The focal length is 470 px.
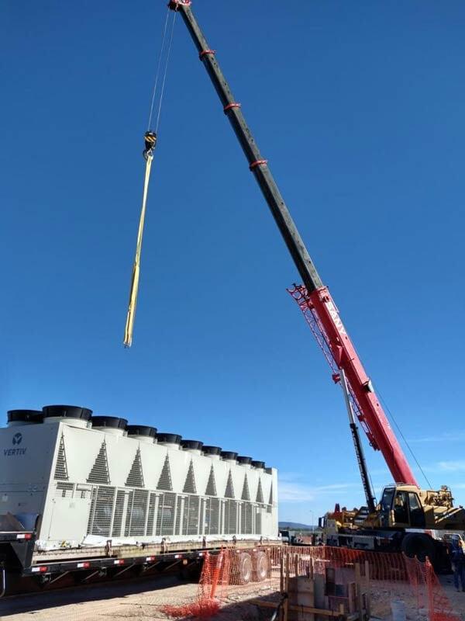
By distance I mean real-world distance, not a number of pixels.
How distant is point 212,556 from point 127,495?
3768 mm

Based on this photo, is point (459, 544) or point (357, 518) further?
point (357, 518)

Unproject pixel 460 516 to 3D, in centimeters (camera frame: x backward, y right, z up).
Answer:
(-1816, 887, -800)

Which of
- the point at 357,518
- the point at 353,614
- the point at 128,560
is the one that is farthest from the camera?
the point at 357,518

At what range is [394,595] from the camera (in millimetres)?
13477

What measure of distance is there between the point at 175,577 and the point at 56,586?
6008mm

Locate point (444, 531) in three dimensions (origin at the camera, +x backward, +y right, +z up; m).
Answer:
(-17.34, 7.87, -8.18)

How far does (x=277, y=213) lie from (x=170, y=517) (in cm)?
1217

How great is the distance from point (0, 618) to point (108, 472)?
3.86 m

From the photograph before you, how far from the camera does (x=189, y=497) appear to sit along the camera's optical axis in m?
15.6

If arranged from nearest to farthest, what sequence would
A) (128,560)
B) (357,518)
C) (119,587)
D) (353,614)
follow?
1. (353,614)
2. (128,560)
3. (119,587)
4. (357,518)

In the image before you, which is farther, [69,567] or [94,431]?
[94,431]

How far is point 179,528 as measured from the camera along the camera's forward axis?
14.9 m

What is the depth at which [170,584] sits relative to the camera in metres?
14.6

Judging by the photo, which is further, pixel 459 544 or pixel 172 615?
pixel 459 544

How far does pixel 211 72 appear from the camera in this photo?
1988cm

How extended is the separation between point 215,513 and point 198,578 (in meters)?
2.22

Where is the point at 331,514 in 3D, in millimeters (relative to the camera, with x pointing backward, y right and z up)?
(-21875, 4626, -9524)

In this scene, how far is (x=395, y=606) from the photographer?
10.6m

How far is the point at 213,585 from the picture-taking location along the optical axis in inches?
503

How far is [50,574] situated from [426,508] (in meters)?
14.0

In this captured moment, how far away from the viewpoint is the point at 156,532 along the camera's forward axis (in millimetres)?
13898

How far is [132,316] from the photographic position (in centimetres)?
840
